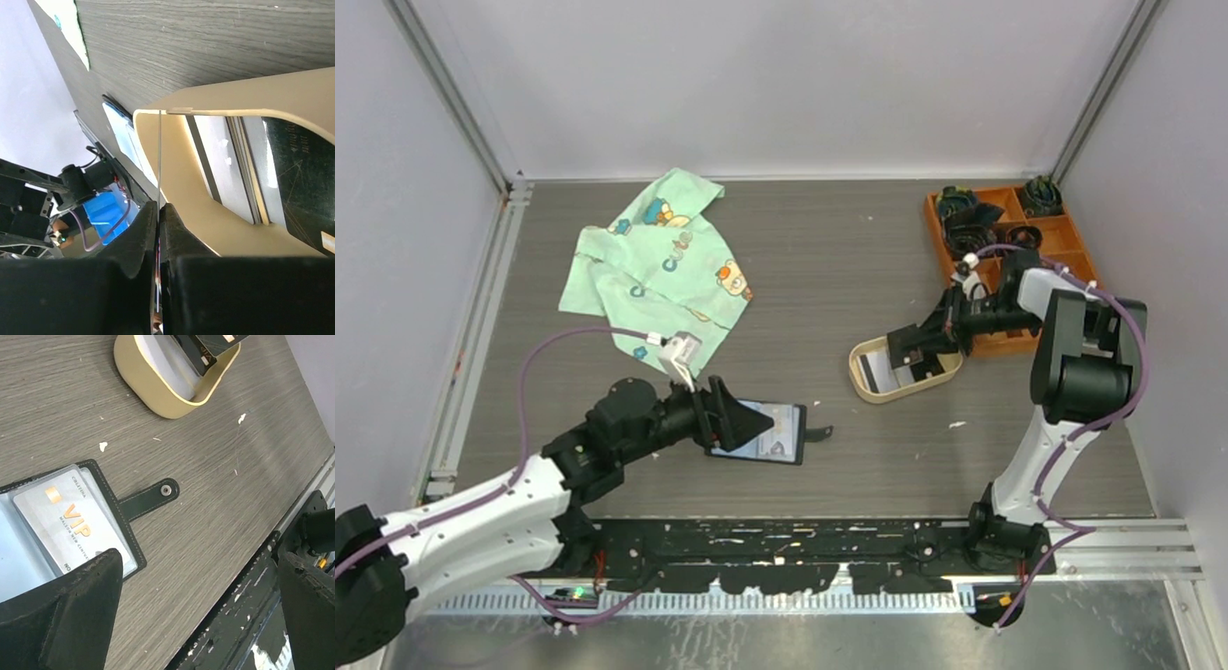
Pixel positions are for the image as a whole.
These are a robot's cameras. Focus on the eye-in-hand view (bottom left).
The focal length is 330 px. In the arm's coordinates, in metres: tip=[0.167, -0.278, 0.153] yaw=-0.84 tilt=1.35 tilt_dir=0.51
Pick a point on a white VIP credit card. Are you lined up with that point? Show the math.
White VIP credit card: at (69, 524)
Going straight down, the gripper lands at: (71, 592)
Gap right in the image ~ -0.014 m
Gap up in the image ~ 0.047 m
Image right, in the arm's axes = (cos(yaw), sin(yaw)) = (cos(-0.84), sin(-0.84)) = (0.667, -0.745)
Image up, in the arm's axes = (-sin(yaw), cos(yaw)) = (0.745, 0.667)
Move = gap right * image right + gap up * image up = -0.014 * (0.667, -0.745) + 0.047 * (0.745, 0.667) = (0.026, 0.042) m
Target = tip + move = (0.167, -0.278) + (0.026, 0.042) = (0.193, -0.236) m
Distance to move = sqrt(0.026**2 + 0.042**2) = 0.049 m
Lined up (within 0.02 m)? 0.049 >= 0.02, so no
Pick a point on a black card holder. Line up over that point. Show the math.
Black card holder: at (107, 491)
Going straight down, the gripper lands at: (71, 592)
Gap right in the image ~ 0.015 m
Gap up in the image ~ 0.086 m
Image right, in the arm's axes = (cos(yaw), sin(yaw)) = (cos(-0.84), sin(-0.84)) = (0.667, -0.745)
Image up, in the arm's axes = (-sin(yaw), cos(yaw)) = (0.745, 0.667)
Move = gap right * image right + gap up * image up = 0.015 * (0.667, -0.745) + 0.086 * (0.745, 0.667) = (0.074, 0.046) m
Target = tip + move = (0.167, -0.278) + (0.074, 0.046) = (0.241, -0.232) m
Distance to move = sqrt(0.074**2 + 0.046**2) = 0.087 m
Already lined up (within 0.02 m)? 0.087 >= 0.02, so no
